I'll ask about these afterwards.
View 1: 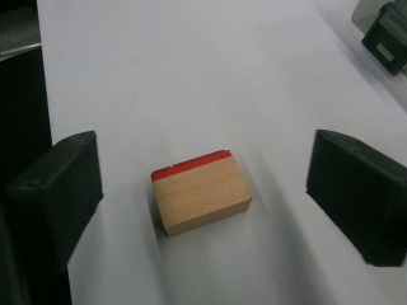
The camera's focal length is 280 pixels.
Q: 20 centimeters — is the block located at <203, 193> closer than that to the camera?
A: Yes.
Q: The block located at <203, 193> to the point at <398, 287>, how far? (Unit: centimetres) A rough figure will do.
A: 8
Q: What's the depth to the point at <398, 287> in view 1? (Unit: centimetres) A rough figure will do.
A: 11
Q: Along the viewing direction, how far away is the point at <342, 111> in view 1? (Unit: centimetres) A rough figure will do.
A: 15
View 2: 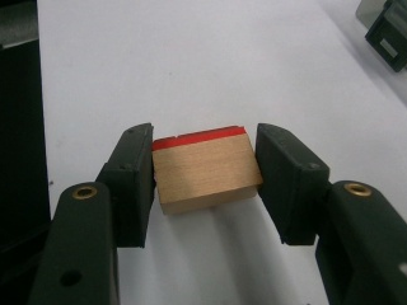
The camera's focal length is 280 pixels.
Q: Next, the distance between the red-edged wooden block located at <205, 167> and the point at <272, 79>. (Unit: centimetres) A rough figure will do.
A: 8
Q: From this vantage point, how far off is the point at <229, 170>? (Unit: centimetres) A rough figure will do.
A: 9
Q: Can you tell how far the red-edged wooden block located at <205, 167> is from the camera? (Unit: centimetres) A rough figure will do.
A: 9
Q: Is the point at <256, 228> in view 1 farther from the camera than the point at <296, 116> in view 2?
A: No.
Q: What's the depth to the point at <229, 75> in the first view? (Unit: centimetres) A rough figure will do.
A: 16
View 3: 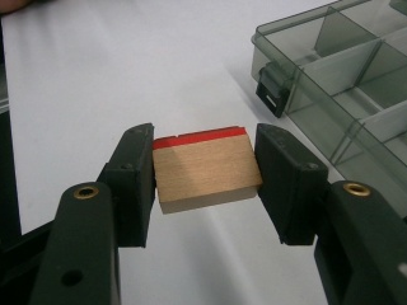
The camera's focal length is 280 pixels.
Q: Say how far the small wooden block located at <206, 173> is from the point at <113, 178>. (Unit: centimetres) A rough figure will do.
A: 3
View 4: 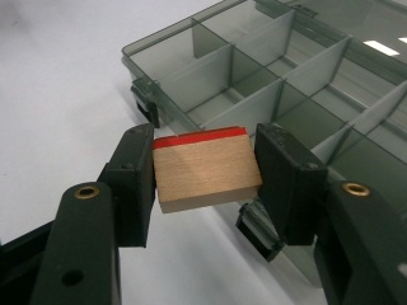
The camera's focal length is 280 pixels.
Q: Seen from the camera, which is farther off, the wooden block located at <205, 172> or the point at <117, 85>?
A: point at <117, 85>
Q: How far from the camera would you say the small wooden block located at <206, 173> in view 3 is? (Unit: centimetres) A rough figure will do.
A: 10
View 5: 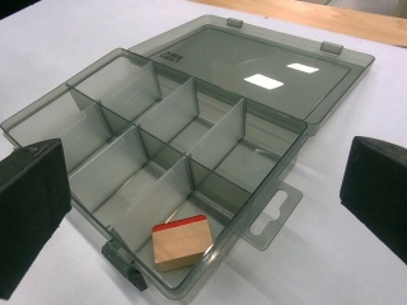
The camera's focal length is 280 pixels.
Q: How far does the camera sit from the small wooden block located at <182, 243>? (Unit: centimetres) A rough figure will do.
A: 16
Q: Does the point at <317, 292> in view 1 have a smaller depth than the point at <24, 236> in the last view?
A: No.
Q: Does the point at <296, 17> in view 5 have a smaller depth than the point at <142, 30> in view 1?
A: No.
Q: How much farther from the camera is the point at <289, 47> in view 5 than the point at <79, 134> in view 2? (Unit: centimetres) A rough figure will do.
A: 17
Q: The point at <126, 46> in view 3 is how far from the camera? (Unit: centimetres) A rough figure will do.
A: 25
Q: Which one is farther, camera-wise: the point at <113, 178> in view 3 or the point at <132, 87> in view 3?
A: point at <132, 87> in view 3
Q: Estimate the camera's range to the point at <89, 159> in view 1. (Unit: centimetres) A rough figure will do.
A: 9
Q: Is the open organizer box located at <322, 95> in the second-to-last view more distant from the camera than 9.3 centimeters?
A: Yes.
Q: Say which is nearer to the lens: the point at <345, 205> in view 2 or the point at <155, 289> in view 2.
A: point at <345, 205> in view 2
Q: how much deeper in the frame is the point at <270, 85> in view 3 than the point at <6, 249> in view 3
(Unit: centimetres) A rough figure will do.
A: 13
